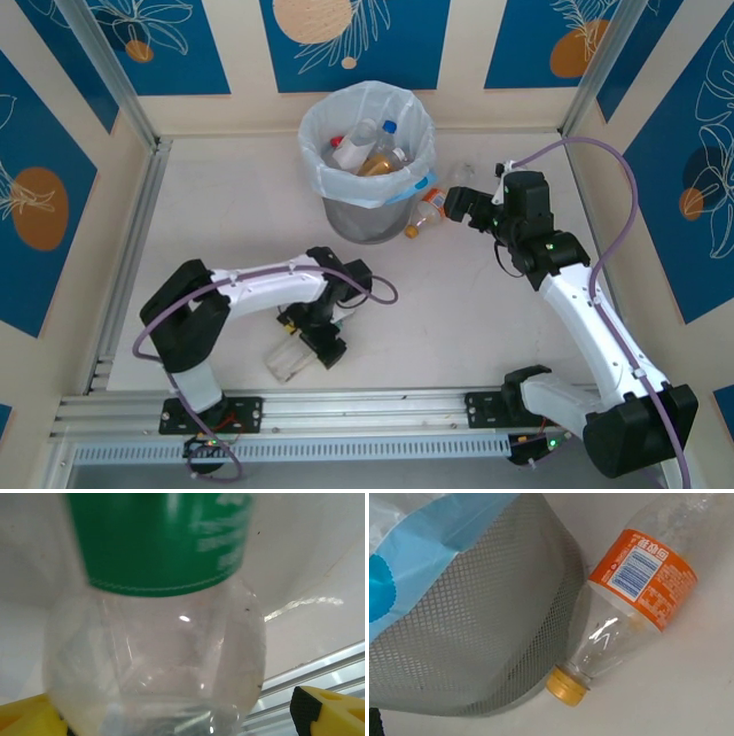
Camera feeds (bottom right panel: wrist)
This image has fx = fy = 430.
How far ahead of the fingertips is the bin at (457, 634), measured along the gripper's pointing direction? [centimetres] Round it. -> 14
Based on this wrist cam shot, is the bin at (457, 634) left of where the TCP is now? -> yes
